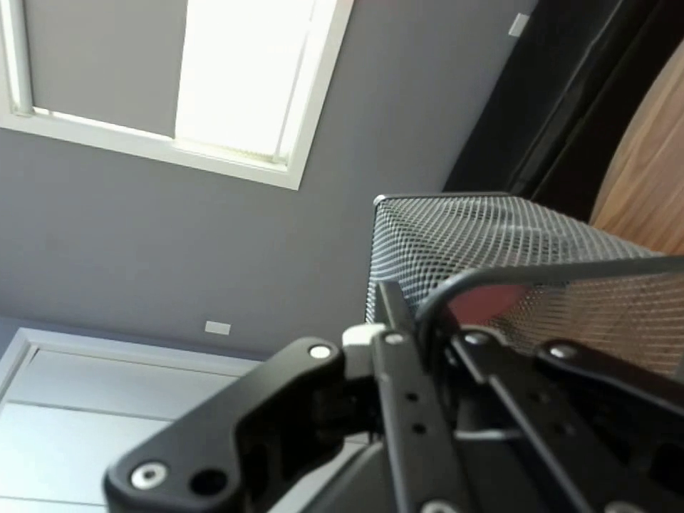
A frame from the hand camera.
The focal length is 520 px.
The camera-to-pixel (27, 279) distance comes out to two hundred seventy centimetres.
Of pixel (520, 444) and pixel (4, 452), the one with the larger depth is pixel (4, 452).
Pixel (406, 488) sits seven centimetres from the camera.
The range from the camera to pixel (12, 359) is two hundred seventy-seven centimetres.
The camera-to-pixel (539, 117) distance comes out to one hundred sixty-eight centimetres.
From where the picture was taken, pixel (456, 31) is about one hundred ninety-one centimetres away.
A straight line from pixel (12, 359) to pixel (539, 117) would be two hundred eighty-four centimetres long.
